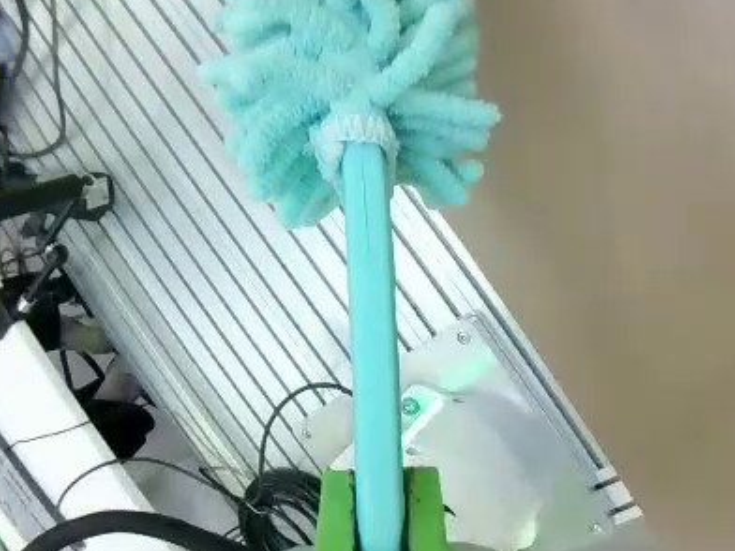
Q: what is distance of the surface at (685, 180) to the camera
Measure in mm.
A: 328
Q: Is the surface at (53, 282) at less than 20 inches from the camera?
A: no
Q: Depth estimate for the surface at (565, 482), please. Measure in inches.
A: 21.8
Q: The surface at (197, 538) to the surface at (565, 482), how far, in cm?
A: 31.3
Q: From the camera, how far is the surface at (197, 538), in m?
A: 0.451
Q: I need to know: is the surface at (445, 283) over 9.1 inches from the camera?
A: yes
